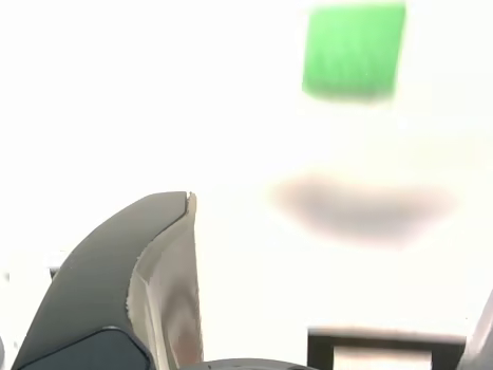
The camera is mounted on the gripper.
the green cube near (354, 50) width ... 1.9 inches
